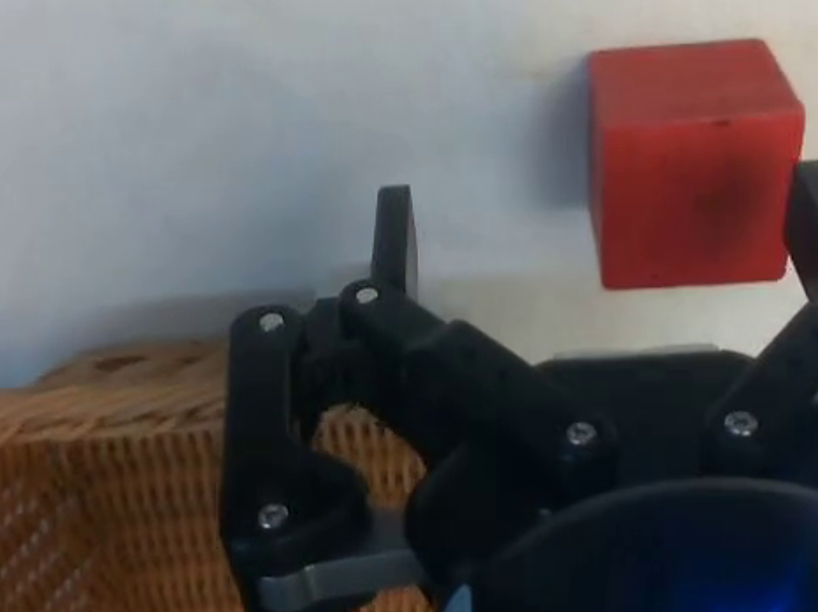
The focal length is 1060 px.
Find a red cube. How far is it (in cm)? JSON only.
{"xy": [692, 162], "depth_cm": 26.0}
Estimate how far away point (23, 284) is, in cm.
34.5
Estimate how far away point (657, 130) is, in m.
0.26
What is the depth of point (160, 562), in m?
0.41
